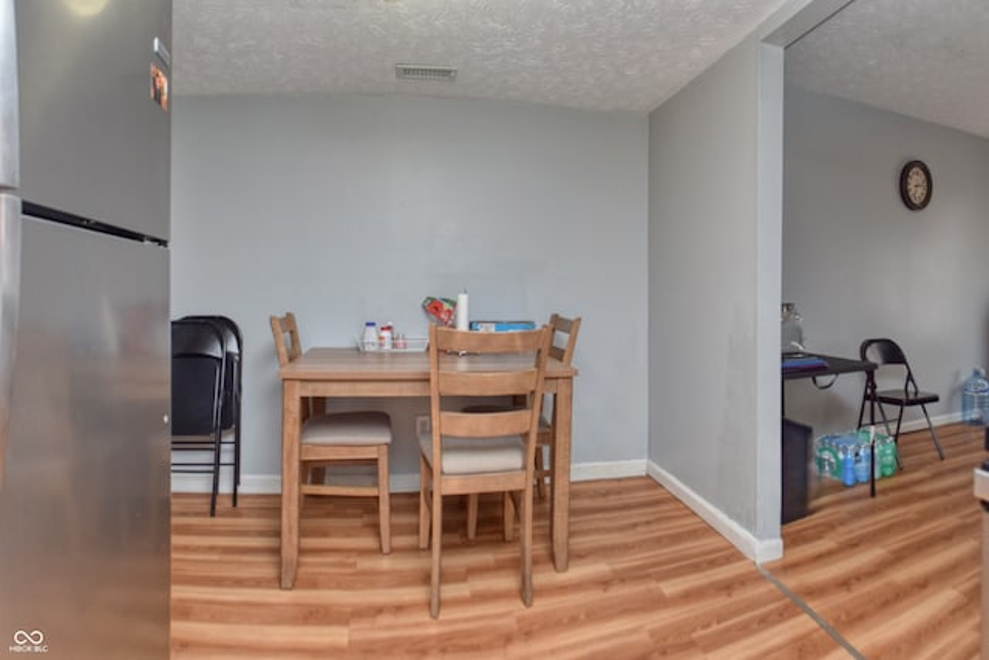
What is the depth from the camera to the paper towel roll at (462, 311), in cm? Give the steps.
Edges: (462, 292), (462, 330)
Physical span across the line of sight: about 20.4 cm
Apparent span = 330 - 292 = 38 px
Focal length: about 500 px
Depth = focal length * physical span / apparent span = 500 * 20.4 / 38 = 268.4 cm
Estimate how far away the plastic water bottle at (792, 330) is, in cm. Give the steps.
Edges: (792, 302), (792, 352)
Physical span across the line of sight: about 30.5 cm
Apparent span = 352 - 302 = 50 px
Depth = focal length * physical span / apparent span = 500 * 30.5 / 50 = 305.0 cm
